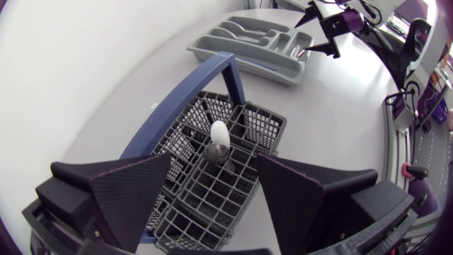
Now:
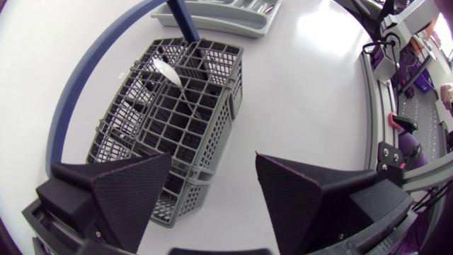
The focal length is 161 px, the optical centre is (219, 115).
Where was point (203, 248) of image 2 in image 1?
out of view
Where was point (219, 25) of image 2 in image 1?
[255, 70]
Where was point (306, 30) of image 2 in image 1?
[336, 77]
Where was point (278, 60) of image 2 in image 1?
[308, 111]
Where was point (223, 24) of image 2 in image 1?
[259, 69]
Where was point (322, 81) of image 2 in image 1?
[346, 133]
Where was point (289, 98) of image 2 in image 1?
[315, 150]
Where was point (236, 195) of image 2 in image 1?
[256, 236]
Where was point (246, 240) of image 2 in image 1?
out of view
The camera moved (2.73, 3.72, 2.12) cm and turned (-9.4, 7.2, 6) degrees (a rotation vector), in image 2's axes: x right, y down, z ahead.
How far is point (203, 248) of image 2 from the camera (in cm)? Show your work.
In image 1: out of view, so can't triangulate
Depth ~ 19.3 cm
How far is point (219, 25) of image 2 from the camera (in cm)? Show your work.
In image 1: (255, 70)
Lens distortion: too large to triangulate
Depth ~ 35.8 cm
